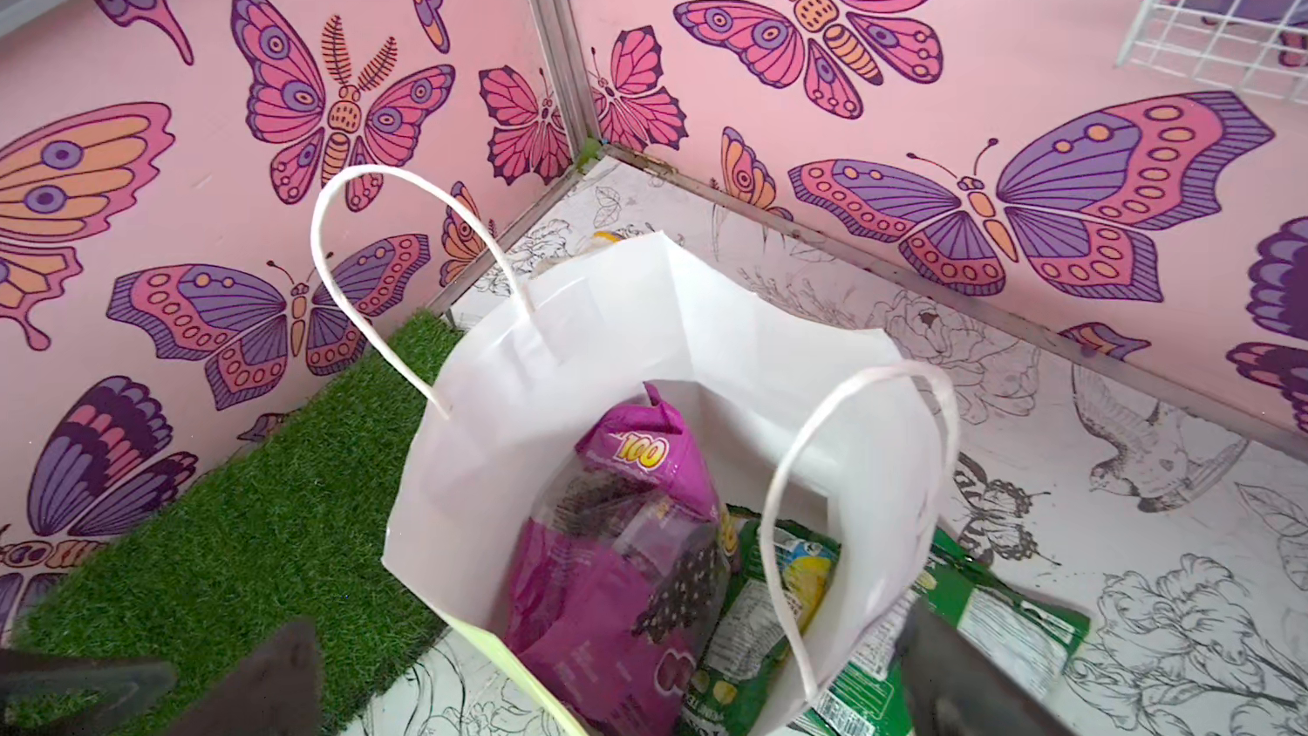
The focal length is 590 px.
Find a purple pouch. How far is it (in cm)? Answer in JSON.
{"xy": [618, 584], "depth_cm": 31.7}
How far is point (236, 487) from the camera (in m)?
0.56
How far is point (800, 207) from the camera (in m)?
0.64
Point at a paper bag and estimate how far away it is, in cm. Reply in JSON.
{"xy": [655, 366], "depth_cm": 38.2}
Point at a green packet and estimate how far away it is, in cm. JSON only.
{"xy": [753, 622], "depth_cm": 36.5}
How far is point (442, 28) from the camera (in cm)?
59.7
